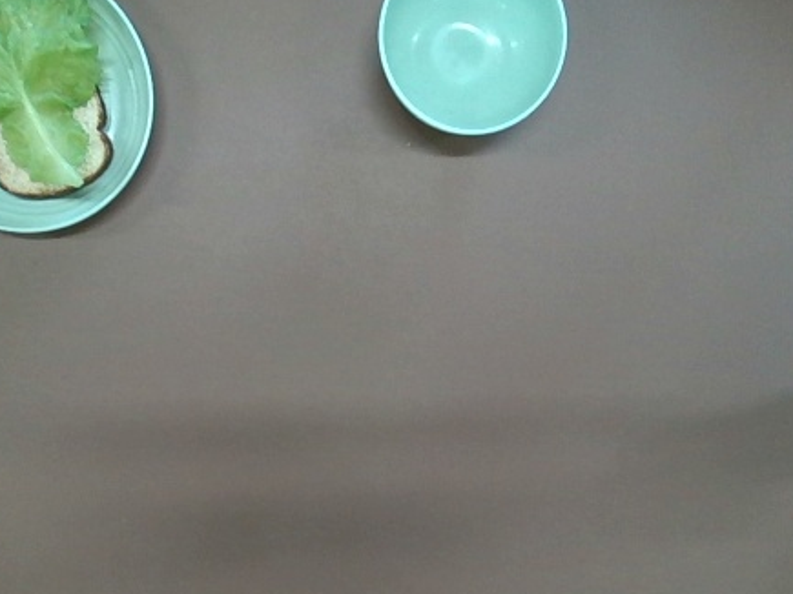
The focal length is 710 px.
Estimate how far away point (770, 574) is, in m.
0.63
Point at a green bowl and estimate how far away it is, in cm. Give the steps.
Pixel: (474, 13)
Endpoints: (380, 35), (566, 35)
Apparent size = 566 - 380 = 186 px
Actual size ≈ 13.4 cm
Depth = focal length · actual size / apparent size = 710 · 13.4 / 186 = 51.2 cm
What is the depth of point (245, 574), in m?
0.61
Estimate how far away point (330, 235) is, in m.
0.57
